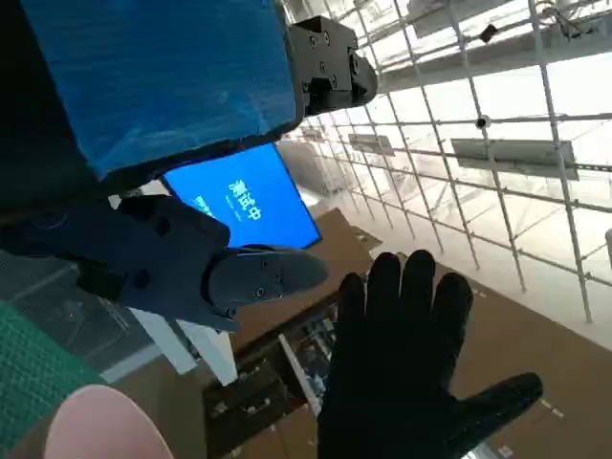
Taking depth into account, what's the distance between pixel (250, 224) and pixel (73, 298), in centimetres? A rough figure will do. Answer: 64 centimetres.
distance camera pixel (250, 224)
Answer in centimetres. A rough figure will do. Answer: 124 centimetres.
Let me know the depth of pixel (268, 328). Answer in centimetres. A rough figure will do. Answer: 367 centimetres.
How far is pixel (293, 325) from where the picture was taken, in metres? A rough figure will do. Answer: 3.81 metres.
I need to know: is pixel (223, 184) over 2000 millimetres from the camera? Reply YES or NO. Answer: NO.
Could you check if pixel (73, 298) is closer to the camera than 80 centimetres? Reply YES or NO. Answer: NO.
